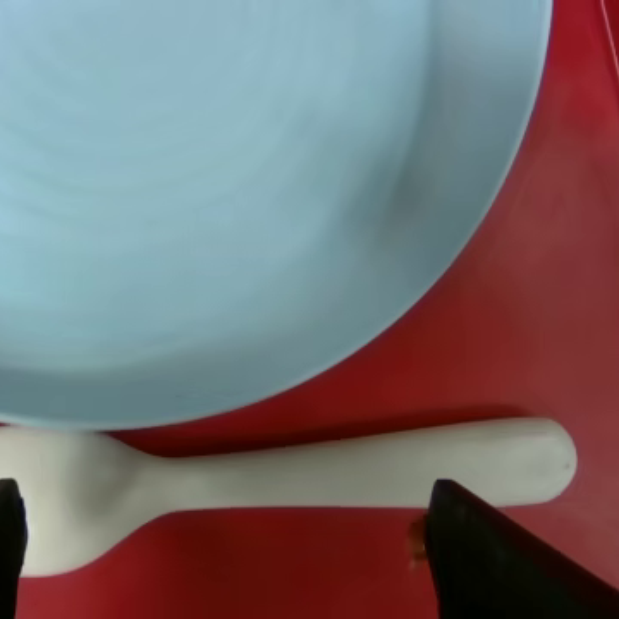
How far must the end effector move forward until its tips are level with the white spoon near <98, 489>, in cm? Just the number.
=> 2.3
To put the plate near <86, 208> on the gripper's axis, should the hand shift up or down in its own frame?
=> up
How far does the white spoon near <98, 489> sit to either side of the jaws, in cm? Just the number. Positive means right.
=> -2.8
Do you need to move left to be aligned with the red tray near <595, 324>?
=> no
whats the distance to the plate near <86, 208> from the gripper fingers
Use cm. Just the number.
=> 7.1
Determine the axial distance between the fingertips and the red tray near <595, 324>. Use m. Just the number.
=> 0.060
